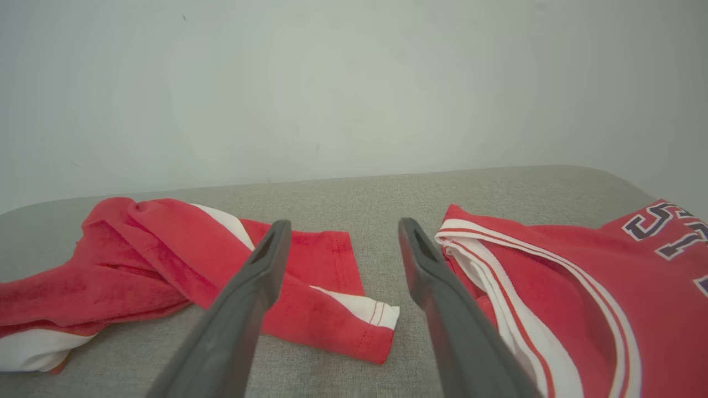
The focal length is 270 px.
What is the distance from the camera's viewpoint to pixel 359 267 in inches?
8.83

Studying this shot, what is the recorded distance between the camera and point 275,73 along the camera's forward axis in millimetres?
464

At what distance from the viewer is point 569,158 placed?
508 mm

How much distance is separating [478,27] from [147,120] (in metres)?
0.61

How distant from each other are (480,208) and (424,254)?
0.23 metres

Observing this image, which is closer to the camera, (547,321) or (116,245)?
(547,321)

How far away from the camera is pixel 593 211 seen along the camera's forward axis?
27.2cm

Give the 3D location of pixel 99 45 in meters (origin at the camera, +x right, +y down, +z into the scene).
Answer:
(-0.444, -0.266, 0.448)

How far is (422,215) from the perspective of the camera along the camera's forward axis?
0.28 metres

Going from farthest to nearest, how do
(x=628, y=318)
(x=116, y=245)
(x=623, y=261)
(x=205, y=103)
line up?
(x=205, y=103), (x=116, y=245), (x=623, y=261), (x=628, y=318)

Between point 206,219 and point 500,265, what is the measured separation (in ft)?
0.70

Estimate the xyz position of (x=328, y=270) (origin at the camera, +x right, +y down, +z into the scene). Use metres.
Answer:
(-0.019, 0.060, 0.219)

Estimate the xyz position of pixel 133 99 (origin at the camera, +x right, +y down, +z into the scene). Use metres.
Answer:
(-0.414, -0.184, 0.495)

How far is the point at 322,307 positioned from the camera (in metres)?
0.17

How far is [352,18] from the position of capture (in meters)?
0.41

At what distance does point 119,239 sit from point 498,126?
552 mm

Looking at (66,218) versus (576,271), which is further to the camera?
(66,218)

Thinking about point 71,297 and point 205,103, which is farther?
point 205,103

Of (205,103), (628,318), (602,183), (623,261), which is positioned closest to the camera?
(628,318)

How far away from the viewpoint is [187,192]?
0.40 metres

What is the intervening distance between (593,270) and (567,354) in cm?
6.6

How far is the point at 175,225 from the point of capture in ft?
0.65

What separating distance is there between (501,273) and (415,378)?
83 mm
